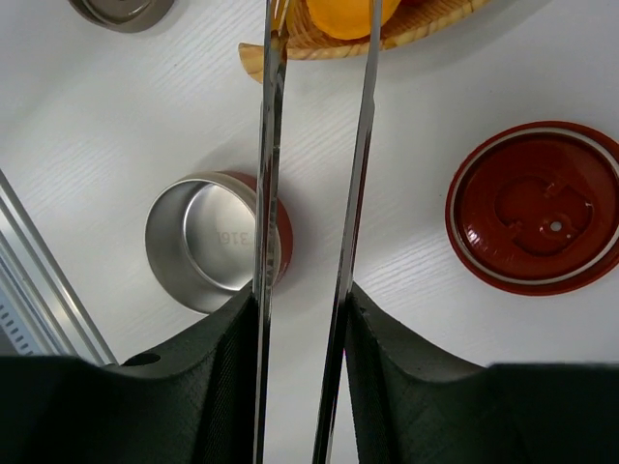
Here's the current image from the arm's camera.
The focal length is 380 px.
Between the point at 433,52 and the point at 592,377, which is further from where the shot was taken?
the point at 433,52

Tell me the distance from the viewpoint to the point at 69,219. Report lengths in inches. A rough figure will do.
16 inches

the depth at the point at 205,274? Report lengths in inches. A rough figure will do.
14 inches

Where along the depth axis is the point at 242,328, counting from the camera? Report lengths in inches. A rough figure will do.
4 inches

